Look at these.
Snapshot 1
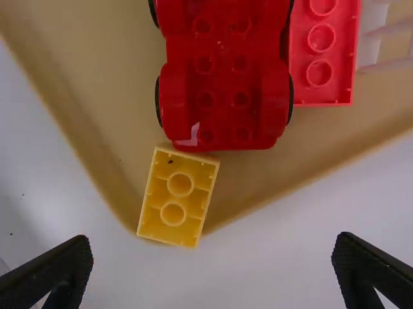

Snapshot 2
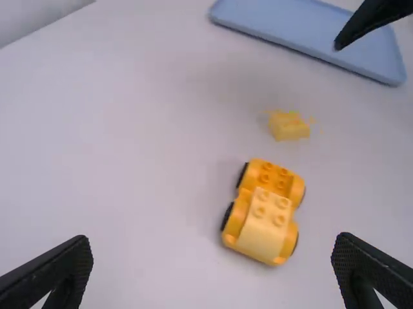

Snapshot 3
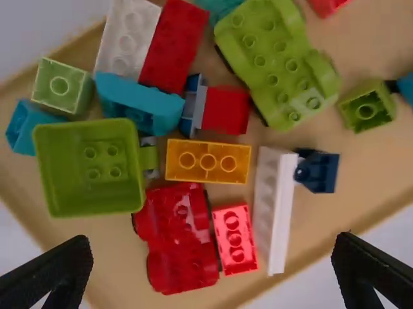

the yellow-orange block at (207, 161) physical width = 3.2 centimeters
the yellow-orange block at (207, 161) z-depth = 19.3 centimeters
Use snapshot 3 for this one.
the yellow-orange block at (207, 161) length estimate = 6.4 centimeters
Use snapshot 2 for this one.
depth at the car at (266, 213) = 19.6 centimeters
